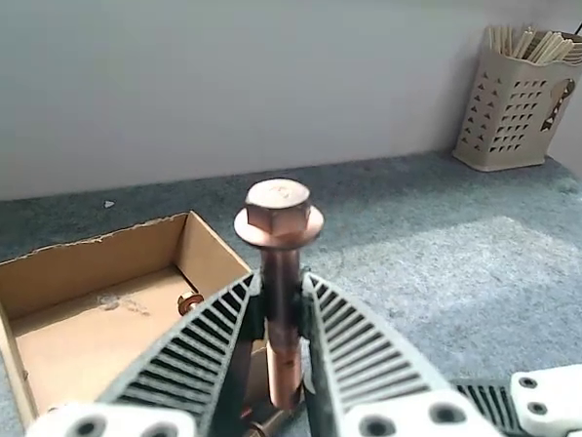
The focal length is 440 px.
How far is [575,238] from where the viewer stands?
0.507 metres

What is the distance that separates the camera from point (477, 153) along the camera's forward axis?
2.093 ft

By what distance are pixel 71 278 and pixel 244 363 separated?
0.893 ft

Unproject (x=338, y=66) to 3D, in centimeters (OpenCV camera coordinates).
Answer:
(5.7, -18.2, 52.7)

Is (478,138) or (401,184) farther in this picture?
(478,138)

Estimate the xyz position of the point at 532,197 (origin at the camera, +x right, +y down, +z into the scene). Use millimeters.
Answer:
(322, -28, 585)

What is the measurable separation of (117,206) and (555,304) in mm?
436

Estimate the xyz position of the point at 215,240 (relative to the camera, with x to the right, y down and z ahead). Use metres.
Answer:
(-0.059, 0.017, 0.344)

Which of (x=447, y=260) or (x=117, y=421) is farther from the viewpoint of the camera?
(x=447, y=260)

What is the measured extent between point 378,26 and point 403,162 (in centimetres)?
19.4

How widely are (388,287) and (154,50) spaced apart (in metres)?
0.318

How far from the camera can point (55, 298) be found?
1.086 feet

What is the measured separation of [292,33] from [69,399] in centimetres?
40.0

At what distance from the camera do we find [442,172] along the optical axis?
2.034ft

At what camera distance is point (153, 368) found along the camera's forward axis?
9.0cm

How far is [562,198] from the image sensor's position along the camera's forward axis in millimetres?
592

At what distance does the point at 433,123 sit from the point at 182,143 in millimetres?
367

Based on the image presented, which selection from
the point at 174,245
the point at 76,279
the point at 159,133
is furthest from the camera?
the point at 159,133

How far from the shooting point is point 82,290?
0.342 m

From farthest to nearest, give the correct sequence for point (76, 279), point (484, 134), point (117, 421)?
1. point (484, 134)
2. point (76, 279)
3. point (117, 421)

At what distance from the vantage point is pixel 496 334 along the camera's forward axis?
1.194 feet

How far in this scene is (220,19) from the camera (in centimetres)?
44.2

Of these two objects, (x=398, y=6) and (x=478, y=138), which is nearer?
(x=398, y=6)
